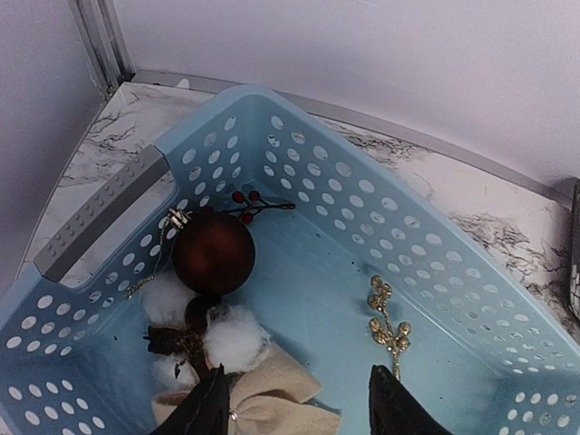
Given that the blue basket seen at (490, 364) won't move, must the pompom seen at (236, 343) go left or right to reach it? right
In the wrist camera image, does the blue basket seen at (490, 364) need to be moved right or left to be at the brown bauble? left
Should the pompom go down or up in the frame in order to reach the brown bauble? up
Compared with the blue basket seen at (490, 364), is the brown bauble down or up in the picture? up
